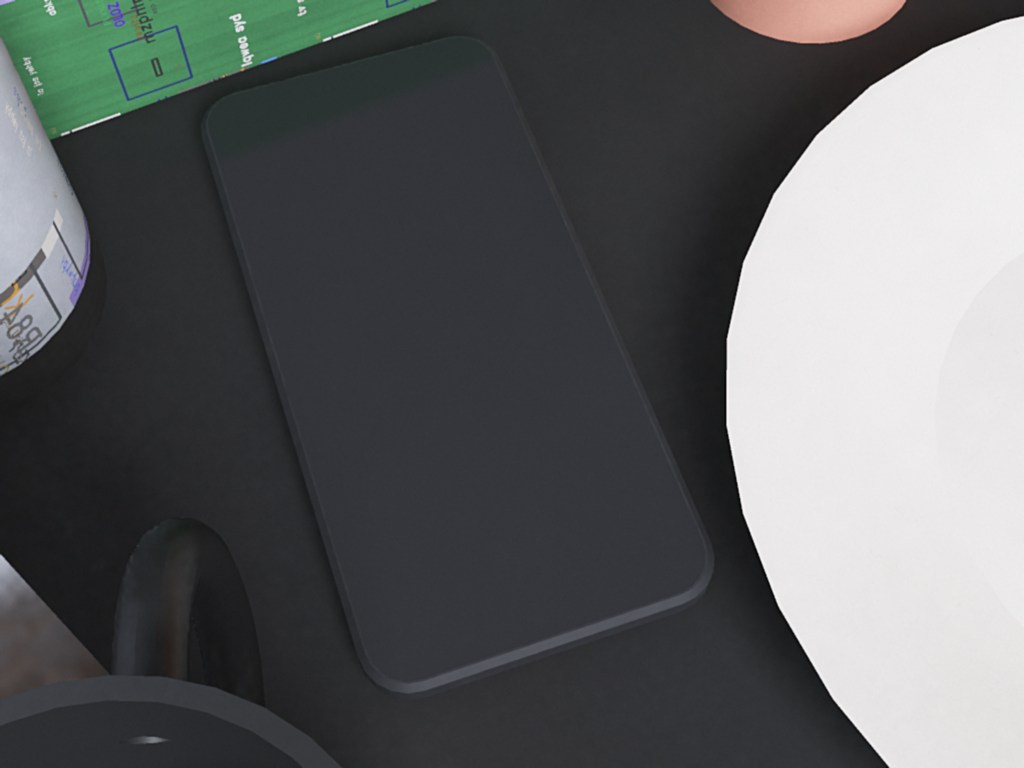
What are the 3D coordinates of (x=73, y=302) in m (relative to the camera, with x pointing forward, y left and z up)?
(0.300, 0.095, 0.018)

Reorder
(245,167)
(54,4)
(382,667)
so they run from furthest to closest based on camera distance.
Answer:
1. (245,167)
2. (54,4)
3. (382,667)

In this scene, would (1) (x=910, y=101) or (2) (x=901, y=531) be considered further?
(1) (x=910, y=101)

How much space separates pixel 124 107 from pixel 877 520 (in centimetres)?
20.3

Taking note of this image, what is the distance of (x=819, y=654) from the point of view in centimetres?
25.8

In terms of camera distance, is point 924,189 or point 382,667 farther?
point 924,189

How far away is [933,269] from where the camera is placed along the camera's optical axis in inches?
12.40

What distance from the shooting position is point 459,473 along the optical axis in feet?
0.954

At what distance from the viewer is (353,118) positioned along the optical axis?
0.333 meters

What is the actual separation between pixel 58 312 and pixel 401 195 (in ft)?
0.266

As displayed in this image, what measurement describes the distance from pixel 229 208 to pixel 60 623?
0.124 meters

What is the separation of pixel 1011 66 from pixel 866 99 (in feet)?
0.127

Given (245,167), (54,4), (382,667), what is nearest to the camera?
(382,667)

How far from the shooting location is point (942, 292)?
0.314m

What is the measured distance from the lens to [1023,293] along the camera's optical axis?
12.47 inches

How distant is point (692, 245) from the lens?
12.87 inches

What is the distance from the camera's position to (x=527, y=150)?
0.329 metres

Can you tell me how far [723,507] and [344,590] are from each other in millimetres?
82

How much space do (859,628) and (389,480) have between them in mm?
99

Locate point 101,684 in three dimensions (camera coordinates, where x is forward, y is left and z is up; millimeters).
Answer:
(163, 48, -35)

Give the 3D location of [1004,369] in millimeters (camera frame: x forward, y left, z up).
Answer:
(308, -109, 3)

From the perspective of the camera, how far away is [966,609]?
10.97 inches

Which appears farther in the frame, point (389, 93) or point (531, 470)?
point (389, 93)
